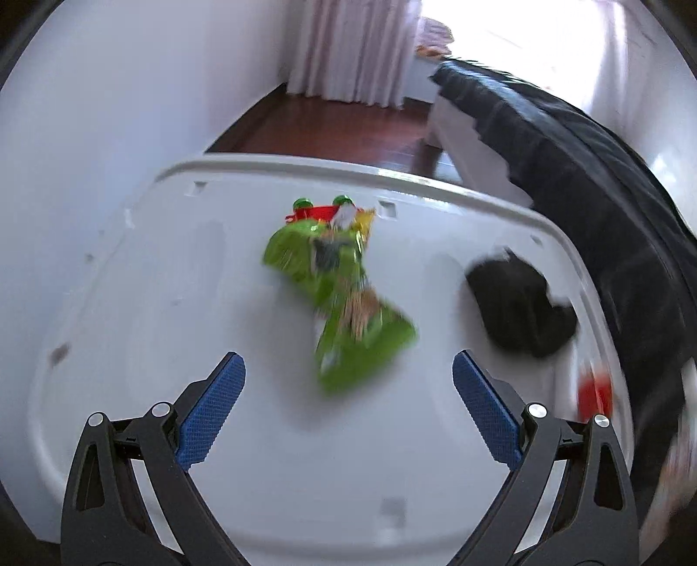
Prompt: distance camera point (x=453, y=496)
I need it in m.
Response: About 0.131 m.

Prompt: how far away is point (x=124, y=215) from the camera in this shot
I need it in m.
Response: The depth is 0.223 m.

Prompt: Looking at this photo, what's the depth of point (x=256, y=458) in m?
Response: Approximately 0.135 m.

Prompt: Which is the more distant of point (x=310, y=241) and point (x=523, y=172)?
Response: Probably point (x=523, y=172).

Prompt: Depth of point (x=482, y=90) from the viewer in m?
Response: It's about 0.605 m away.

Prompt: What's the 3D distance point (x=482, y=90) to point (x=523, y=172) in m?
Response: Around 0.398 m, point to point.

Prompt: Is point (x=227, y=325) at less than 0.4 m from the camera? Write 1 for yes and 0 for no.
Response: 1

